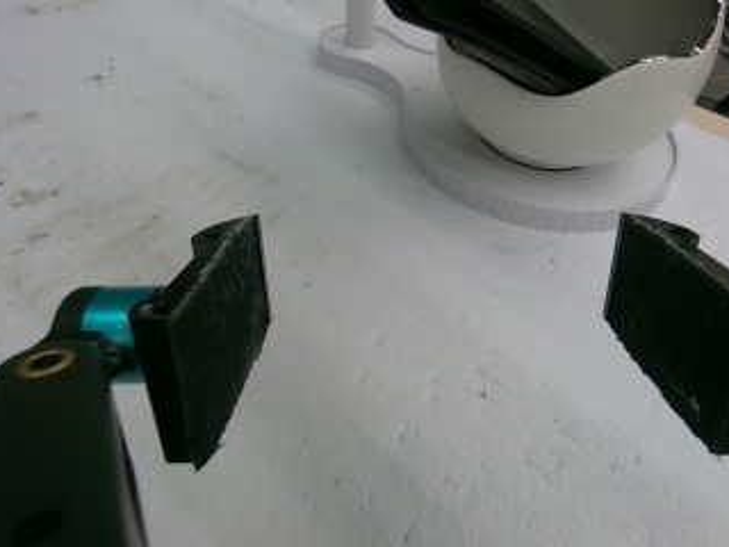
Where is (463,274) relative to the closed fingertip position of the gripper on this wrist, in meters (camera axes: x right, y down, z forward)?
(0.031, -0.006, 0.121)

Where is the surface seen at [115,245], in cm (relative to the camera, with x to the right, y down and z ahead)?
(-11.5, -1.3, 23.8)

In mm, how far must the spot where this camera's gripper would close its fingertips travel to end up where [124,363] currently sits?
63

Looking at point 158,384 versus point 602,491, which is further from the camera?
point 602,491

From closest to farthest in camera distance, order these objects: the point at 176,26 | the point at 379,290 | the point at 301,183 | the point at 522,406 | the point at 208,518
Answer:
the point at 208,518 < the point at 522,406 < the point at 379,290 < the point at 301,183 < the point at 176,26

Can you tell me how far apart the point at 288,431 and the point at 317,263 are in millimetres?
82

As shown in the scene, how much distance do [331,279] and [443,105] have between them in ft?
0.48

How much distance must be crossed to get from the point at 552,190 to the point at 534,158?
20 millimetres

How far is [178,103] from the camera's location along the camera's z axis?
31.6cm

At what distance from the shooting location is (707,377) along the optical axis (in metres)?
0.08

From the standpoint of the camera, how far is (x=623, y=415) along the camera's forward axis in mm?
188

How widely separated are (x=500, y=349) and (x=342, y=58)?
23.8 centimetres

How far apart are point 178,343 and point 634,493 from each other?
6.70 inches

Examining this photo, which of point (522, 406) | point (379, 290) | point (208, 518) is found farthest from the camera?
point (379, 290)

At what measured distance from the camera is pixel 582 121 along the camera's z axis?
0.705ft

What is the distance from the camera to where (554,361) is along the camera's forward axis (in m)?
0.20

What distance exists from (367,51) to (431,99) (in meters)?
0.07

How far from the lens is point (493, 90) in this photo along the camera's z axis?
0.747 feet

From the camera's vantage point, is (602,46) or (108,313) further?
(602,46)

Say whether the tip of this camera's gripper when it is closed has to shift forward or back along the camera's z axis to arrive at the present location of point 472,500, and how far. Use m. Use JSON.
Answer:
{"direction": "forward", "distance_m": 0.056}

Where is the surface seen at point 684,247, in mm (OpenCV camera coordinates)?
(59, -5, 88)

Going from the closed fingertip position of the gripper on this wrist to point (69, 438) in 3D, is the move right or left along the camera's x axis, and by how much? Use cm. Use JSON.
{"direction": "left", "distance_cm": 4.9}

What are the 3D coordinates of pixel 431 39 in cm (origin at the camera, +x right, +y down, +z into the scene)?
(5.4, -18.7, 39.1)

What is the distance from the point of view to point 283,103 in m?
0.32

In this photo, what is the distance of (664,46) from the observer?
20.2 cm

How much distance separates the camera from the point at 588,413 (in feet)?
0.62
